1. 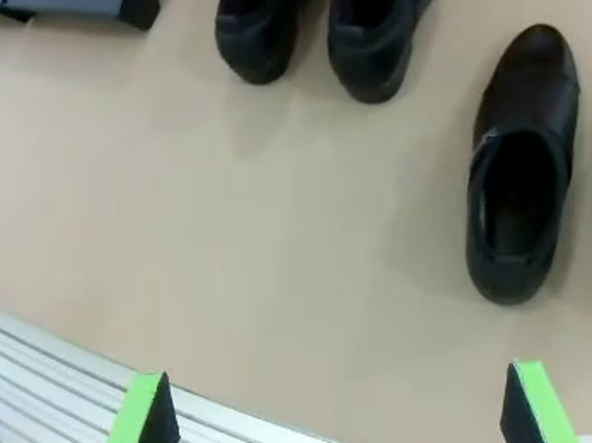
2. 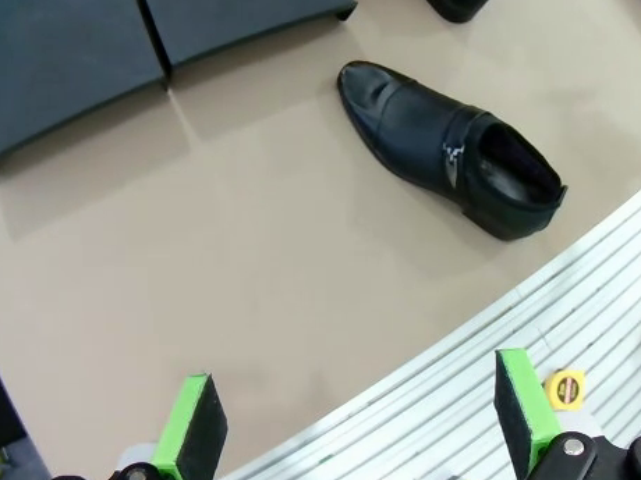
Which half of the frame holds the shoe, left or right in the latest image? right
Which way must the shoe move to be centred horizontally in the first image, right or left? left
